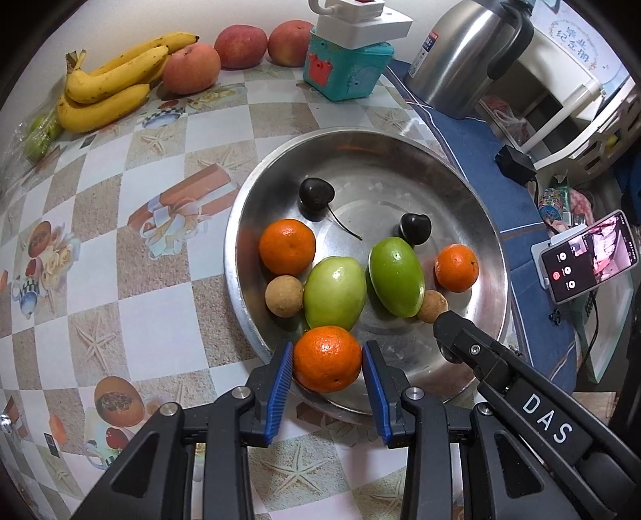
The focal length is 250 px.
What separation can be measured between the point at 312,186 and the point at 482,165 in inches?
10.59

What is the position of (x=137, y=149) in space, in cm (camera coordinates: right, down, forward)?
(-18.3, -12.9, 16.1)

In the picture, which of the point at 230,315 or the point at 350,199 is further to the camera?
the point at 350,199

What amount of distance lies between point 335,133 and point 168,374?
0.714ft

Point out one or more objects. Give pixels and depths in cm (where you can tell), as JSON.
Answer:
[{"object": "orange", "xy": [327, 358], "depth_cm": 10.5}, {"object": "steel bowl", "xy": [473, 200], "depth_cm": 19.3}, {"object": "steel kettle", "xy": [461, 60]}, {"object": "teal box", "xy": [345, 68]}]

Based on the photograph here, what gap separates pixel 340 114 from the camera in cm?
22.4

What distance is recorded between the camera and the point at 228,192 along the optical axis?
0.173m

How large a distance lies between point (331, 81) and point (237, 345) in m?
0.273

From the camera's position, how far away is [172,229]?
0.156 meters

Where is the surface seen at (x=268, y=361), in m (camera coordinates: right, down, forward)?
(-0.029, 0.042, 0.121)

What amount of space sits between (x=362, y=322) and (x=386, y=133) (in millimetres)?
164

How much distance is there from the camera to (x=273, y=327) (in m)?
0.142

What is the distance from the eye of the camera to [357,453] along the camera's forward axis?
0.475 feet

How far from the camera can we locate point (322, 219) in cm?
18.4

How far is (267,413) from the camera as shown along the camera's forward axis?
0.223 feet

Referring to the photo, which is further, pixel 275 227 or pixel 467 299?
pixel 467 299

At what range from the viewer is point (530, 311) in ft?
0.715

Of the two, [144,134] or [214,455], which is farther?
[144,134]
